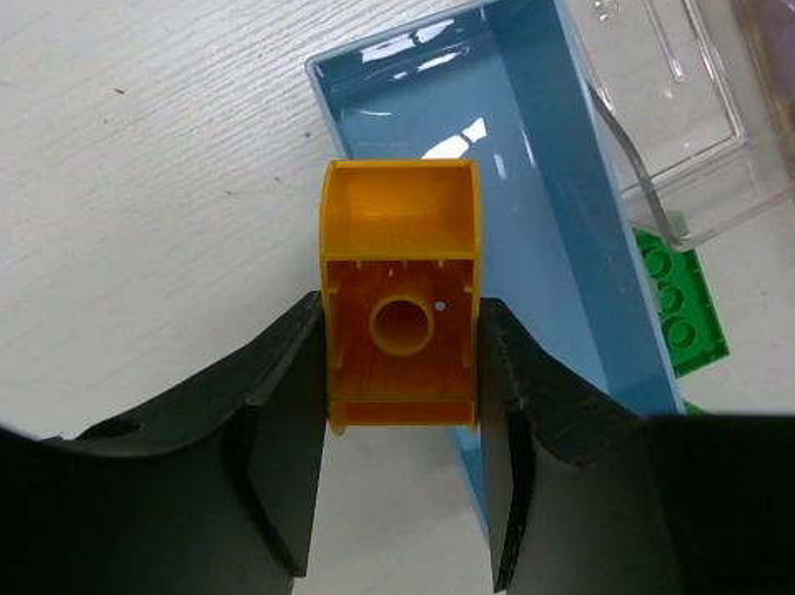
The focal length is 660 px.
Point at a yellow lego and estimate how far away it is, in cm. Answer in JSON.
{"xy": [398, 221], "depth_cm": 13.6}
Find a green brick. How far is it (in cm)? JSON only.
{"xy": [694, 331], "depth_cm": 27.1}
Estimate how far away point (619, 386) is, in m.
0.261
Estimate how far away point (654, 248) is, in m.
0.263
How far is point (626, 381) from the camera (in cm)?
25.0
